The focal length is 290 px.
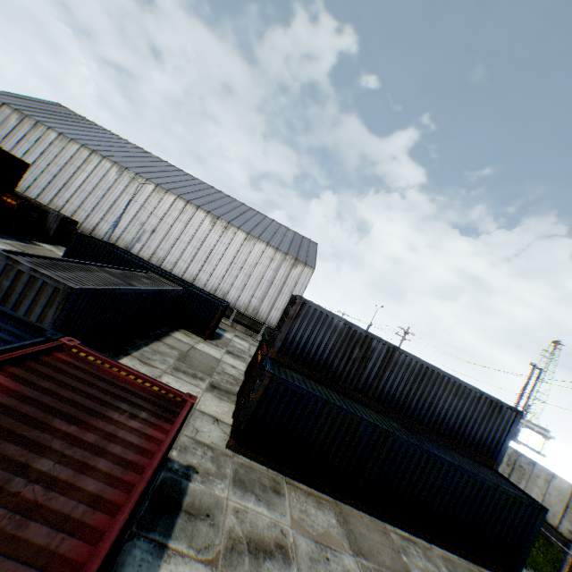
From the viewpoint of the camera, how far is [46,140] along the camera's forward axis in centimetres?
3506

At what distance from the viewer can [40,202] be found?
101ft

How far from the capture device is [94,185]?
1380 inches

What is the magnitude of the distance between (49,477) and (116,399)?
5.45 ft

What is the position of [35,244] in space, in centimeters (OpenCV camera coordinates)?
(-2168, -359, 2473)

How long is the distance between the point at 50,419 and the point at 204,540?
16.4 ft

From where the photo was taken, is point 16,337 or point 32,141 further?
point 32,141

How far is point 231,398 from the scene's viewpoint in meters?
14.1

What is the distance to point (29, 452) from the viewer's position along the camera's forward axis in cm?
282

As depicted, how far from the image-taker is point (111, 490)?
9.43 ft

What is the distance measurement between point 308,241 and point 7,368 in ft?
151

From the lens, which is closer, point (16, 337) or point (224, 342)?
point (16, 337)

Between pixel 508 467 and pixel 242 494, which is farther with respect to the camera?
pixel 508 467

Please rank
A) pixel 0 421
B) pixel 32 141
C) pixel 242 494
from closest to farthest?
pixel 0 421, pixel 242 494, pixel 32 141

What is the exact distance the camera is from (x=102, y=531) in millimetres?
2477

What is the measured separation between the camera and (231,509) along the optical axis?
739cm

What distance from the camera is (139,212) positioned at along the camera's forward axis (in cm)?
3547

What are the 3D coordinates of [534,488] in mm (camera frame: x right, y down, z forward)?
(16720, 13648, 19281)

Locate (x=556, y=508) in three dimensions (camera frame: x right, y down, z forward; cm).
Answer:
(1676, 1383, 1773)

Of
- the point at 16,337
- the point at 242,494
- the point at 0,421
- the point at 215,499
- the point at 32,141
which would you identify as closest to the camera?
the point at 0,421

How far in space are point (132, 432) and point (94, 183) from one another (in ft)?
133

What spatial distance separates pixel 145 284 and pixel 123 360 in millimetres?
4208

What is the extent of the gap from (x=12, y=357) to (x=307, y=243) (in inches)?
1747
